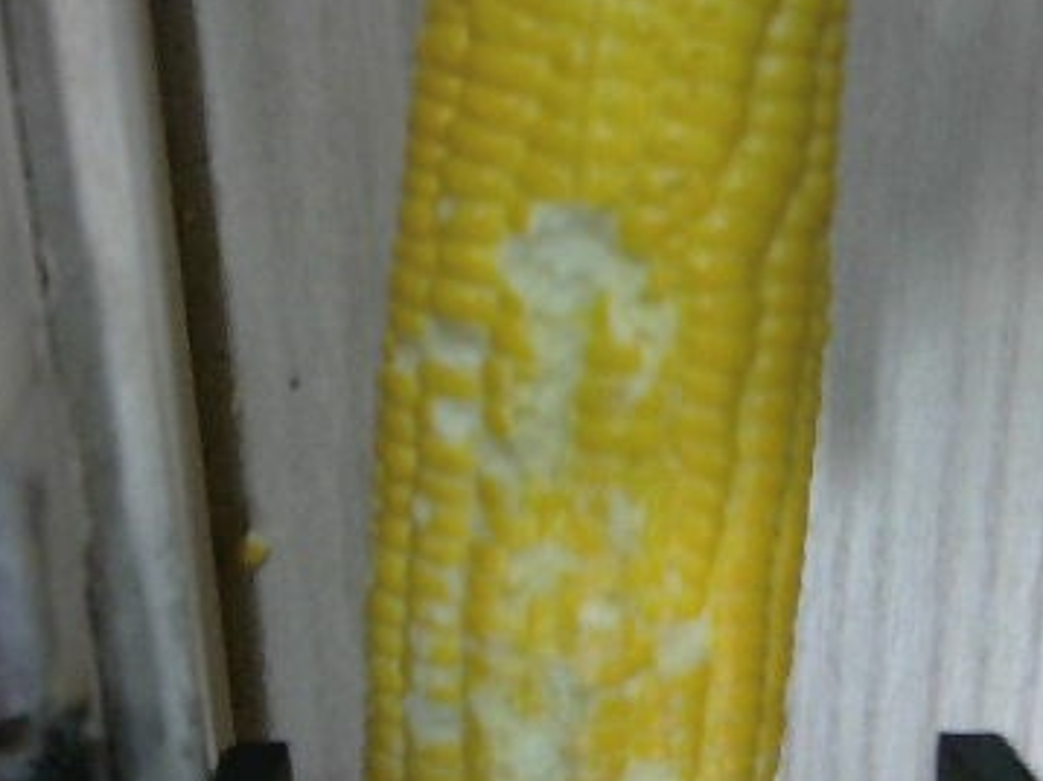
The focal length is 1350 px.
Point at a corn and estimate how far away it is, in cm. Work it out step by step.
Pixel: (607, 272)
Endpoints: (391, 283), (826, 330)
Apparent size = sqrt((826 - 391)^2 + (330 - 283)^2) = 438 px
True size: about 4.6 cm
Distance = focal length * true size / apparent size = 1350 * 4.6 / 438 = 14.2 cm
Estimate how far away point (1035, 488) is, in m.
0.199
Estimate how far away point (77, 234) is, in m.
0.125
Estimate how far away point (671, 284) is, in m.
0.132
